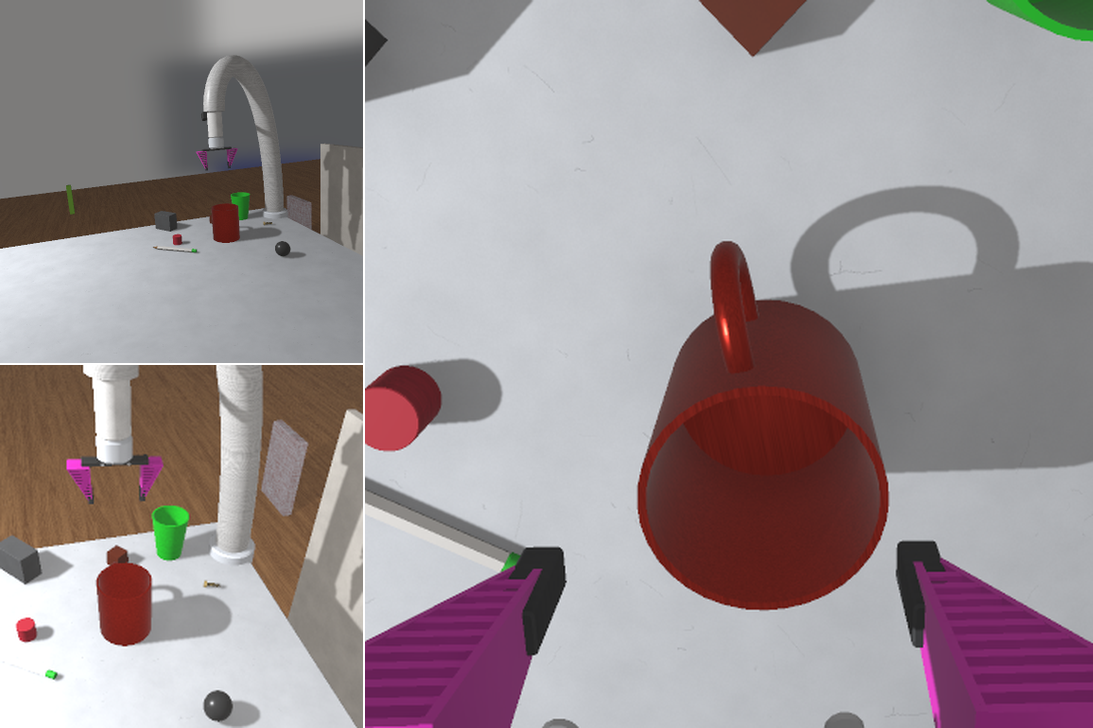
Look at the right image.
How far does the spot at <643, 162> lie from the point of view of this shot?
[A] 14.1 inches
[B] 8.5 inches
[C] 23.3 inches
[D] 38.5 inches
Answer:
[A] 14.1 inches
Along the viewing direction, how far away is the cylinder at <394, 408>?
[A] 6.0 inches
[B] 9.3 inches
[C] 22.9 inches
[D] 14.6 inches
Answer:
[D] 14.6 inches
Range to the pencil at <377, 507>?
[A] 30.5 inches
[B] 16.0 inches
Answer:
[B] 16.0 inches
How far apart, point to point, are the mug at <761, 460> and the cylinder at <394, 408>?
[A] 3.2 inches
[B] 6.0 inches
[C] 0.9 inches
[D] 1.7 inches
Answer:
[B] 6.0 inches
